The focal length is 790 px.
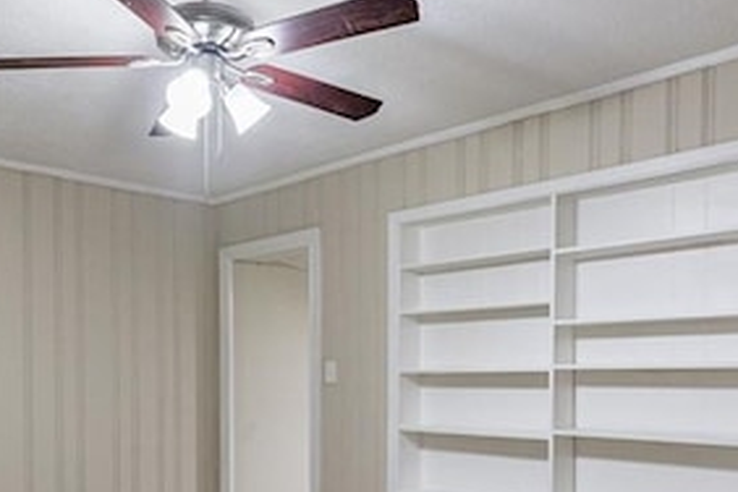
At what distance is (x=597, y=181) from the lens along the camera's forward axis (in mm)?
3558

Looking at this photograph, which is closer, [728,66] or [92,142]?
[728,66]

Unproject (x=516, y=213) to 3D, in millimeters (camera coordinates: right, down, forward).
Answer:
(703, -139, 3989)

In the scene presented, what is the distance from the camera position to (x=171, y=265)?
16.7 ft

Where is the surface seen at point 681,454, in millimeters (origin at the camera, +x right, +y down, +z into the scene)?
(1284, 874, 3323)

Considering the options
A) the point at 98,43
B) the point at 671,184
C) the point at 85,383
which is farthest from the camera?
the point at 85,383

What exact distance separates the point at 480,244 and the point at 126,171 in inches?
82.9

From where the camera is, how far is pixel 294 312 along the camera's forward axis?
5.70 meters

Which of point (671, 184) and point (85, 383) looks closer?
point (671, 184)

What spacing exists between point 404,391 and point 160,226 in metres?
2.00

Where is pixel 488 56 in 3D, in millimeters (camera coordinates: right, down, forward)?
(440, -706, 3205)

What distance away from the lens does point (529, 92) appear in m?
3.61

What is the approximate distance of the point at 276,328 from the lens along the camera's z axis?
555 centimetres

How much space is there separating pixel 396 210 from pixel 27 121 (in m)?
1.90

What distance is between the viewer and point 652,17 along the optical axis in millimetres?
2932

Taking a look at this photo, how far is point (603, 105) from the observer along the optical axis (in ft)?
11.8

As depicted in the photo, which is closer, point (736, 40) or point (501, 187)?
point (736, 40)

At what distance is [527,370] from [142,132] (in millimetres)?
2196

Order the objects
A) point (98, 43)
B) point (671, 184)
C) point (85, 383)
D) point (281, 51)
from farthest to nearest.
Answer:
1. point (85, 383)
2. point (671, 184)
3. point (98, 43)
4. point (281, 51)

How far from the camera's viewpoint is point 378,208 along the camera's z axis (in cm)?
439

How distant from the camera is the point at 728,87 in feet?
10.7

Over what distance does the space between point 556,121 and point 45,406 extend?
315 cm

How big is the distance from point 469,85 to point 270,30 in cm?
141
